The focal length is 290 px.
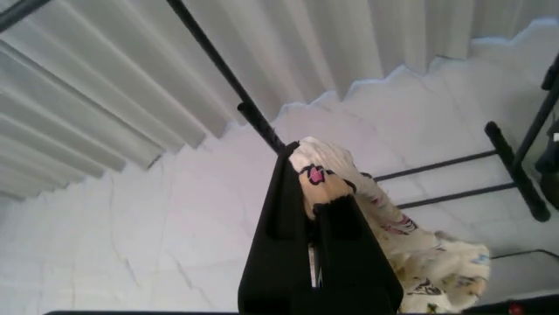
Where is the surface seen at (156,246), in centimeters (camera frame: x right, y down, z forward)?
(-67.0, 47.8, 156.0)

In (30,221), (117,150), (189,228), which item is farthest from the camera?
(30,221)

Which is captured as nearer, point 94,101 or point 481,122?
point 481,122

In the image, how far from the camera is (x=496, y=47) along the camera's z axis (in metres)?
1.31

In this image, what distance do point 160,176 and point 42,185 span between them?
107.4cm

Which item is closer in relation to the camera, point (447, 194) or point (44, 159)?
point (447, 194)

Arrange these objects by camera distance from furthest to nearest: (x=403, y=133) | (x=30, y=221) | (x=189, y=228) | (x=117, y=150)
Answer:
(x=30, y=221) > (x=117, y=150) > (x=189, y=228) > (x=403, y=133)

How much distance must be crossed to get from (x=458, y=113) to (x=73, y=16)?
1.65 m

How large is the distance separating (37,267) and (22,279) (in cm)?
13.3

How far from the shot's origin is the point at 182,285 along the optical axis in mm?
1384

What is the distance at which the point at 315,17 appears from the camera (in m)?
1.17

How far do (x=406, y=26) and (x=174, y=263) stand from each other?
158.7cm

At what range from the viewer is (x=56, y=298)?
1675mm

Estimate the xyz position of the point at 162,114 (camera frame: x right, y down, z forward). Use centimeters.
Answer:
(-64.9, -25.6, 159.3)

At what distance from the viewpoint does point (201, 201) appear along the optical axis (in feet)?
5.19

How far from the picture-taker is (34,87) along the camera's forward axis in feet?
4.58

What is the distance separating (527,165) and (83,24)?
178.6 centimetres

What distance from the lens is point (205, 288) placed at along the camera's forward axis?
1.33 m

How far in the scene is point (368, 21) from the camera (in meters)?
1.19

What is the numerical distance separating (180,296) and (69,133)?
117.3cm

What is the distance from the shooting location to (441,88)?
4.350ft

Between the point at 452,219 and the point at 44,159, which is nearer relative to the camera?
the point at 452,219

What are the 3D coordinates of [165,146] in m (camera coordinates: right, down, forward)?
(-0.716, -0.083, 1.801)
